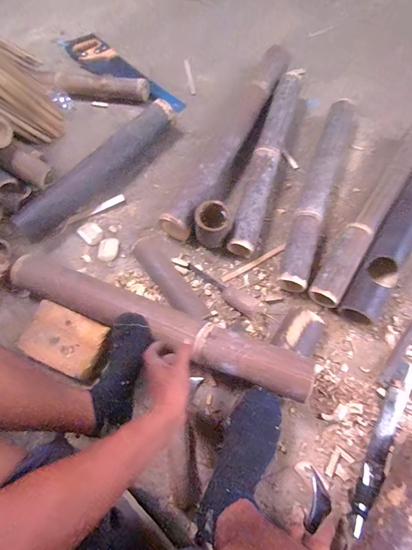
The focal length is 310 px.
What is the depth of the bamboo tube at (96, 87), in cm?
92.1
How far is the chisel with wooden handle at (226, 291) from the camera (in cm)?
69.1
